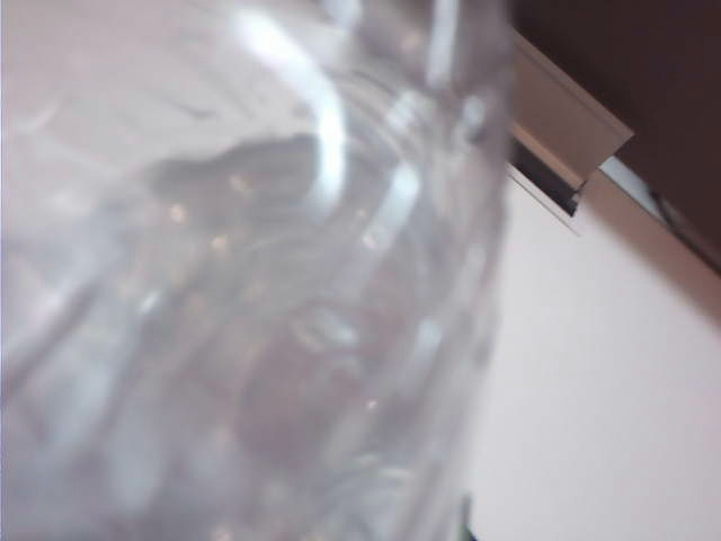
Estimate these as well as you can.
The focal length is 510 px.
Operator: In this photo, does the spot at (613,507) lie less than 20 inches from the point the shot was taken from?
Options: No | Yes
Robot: Yes
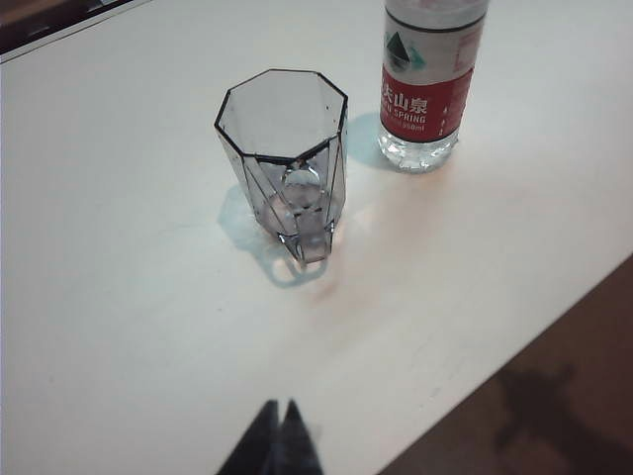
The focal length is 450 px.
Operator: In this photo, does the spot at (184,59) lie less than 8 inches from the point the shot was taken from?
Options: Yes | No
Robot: No
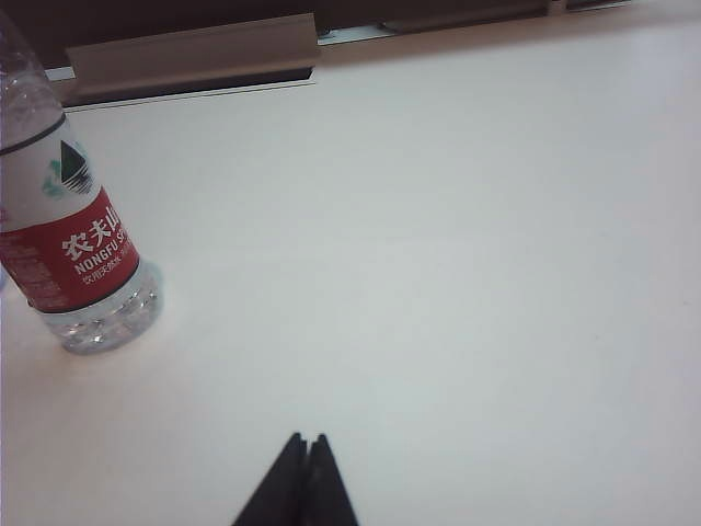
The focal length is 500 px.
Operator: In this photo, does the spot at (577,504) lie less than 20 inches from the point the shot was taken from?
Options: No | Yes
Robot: Yes
